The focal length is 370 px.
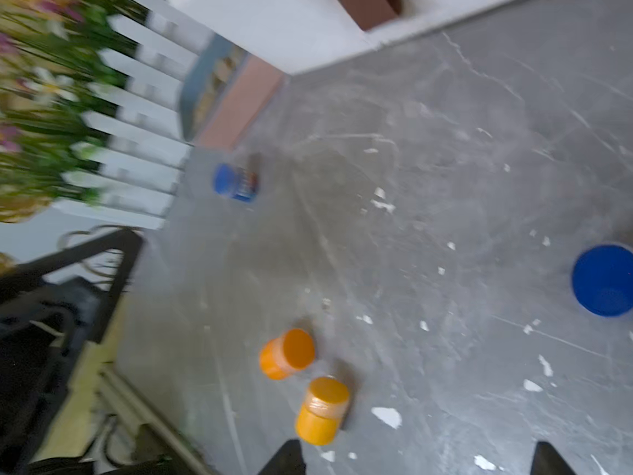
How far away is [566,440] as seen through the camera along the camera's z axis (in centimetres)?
16.8

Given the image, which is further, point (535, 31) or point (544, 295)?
point (535, 31)

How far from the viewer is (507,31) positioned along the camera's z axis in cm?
23.9

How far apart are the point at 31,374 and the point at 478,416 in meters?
0.247

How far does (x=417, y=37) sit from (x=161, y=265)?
0.458 metres

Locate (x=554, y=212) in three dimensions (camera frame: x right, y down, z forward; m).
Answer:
(0.140, -0.014, 0.193)

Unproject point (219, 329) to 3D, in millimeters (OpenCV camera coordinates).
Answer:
(-100, 97, 448)

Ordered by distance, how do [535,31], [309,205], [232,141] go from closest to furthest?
[535,31]
[309,205]
[232,141]

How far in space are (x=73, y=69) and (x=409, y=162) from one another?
1.458 feet

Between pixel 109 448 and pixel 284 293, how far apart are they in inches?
16.53

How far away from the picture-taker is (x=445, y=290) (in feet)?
0.786

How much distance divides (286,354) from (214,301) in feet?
0.588

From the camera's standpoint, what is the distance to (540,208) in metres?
0.200

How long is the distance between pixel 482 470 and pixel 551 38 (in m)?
0.255

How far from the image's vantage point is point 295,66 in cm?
35.7

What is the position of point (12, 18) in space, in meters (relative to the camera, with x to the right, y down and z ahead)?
(-0.317, -0.221, 0.505)

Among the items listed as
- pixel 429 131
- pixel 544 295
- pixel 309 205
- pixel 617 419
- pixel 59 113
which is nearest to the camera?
pixel 617 419

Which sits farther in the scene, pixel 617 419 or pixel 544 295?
pixel 544 295

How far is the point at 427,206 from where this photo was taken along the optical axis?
264 millimetres

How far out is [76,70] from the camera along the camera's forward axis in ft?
1.733

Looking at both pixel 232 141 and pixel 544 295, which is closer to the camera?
pixel 544 295

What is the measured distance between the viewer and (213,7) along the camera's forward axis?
300 mm

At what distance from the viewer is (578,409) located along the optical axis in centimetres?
16.6
